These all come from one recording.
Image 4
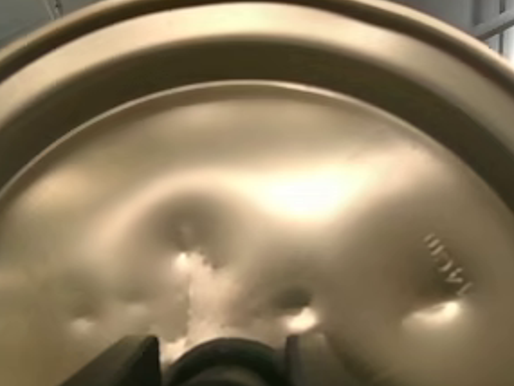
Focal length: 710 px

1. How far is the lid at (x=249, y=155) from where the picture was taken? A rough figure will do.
14 cm
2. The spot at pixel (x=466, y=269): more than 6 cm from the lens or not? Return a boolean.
True
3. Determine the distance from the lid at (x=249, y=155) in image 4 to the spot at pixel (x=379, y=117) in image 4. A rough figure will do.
3 cm
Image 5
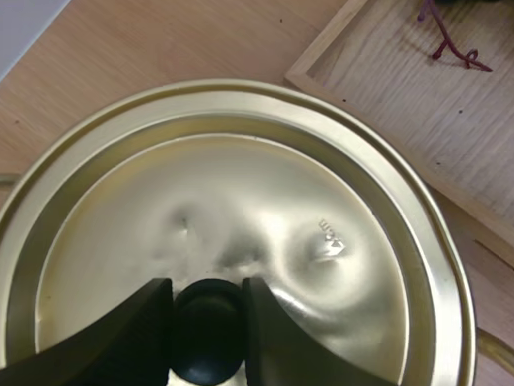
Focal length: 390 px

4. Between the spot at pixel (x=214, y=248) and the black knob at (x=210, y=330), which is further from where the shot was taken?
The spot at pixel (x=214, y=248)
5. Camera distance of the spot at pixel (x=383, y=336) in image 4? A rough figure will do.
13 cm
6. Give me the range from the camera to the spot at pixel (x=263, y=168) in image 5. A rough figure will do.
14 cm
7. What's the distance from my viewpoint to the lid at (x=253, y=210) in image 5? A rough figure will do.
14 cm
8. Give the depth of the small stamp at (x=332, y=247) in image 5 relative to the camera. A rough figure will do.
14 cm
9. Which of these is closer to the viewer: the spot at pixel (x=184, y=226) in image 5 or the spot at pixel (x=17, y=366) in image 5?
The spot at pixel (x=17, y=366) in image 5
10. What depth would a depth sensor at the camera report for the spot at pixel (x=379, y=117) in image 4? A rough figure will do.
14 cm
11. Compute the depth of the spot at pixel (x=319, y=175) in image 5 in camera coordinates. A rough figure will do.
14 cm
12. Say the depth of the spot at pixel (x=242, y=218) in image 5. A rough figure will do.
14 cm
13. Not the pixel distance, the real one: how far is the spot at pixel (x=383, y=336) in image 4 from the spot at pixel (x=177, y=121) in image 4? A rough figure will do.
6 cm
